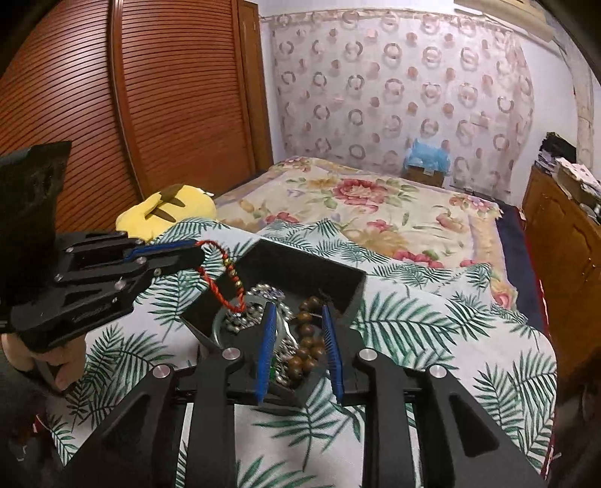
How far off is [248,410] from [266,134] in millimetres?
2269

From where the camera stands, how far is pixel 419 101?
1349 mm

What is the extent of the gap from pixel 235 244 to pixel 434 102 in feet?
6.195

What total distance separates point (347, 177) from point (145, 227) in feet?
3.351

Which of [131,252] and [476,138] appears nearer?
[131,252]

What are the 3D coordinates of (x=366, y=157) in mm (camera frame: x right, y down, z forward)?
(593, -849, 1862)

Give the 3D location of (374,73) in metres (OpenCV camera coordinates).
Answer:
(0.601, -1.444, 1.364)

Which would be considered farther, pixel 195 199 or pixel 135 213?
pixel 195 199

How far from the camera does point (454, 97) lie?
3.835 ft

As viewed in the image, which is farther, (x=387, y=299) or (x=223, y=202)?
(x=223, y=202)

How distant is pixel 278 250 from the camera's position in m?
0.251

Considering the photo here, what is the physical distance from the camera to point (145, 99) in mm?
601

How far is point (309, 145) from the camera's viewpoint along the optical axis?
2048mm

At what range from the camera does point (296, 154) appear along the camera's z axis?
217.5cm

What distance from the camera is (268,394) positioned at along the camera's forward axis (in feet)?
0.588

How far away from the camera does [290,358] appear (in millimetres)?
185

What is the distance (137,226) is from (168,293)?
41.3cm
